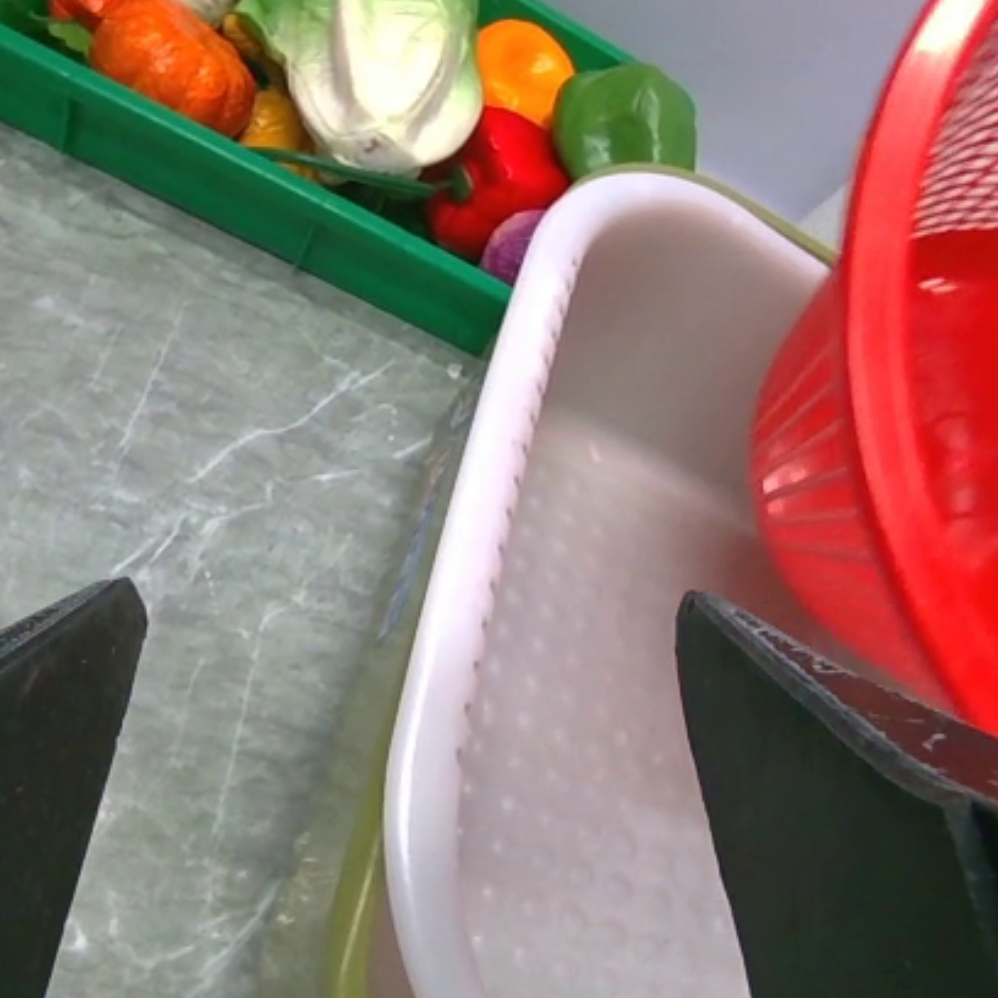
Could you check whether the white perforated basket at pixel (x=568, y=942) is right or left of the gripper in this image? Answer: right
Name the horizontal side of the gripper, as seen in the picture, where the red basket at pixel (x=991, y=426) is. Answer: right
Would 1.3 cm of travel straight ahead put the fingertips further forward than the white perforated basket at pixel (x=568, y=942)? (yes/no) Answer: no
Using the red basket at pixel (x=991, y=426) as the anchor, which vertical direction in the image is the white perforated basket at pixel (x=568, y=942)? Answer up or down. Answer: down
